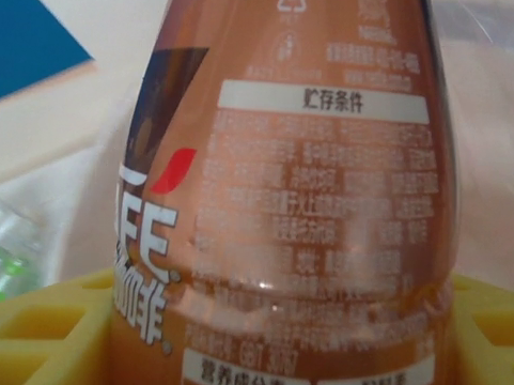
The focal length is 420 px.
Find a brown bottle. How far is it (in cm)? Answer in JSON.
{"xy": [301, 196], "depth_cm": 5.5}
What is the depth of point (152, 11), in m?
0.47
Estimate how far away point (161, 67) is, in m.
0.07
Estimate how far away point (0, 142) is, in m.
0.56
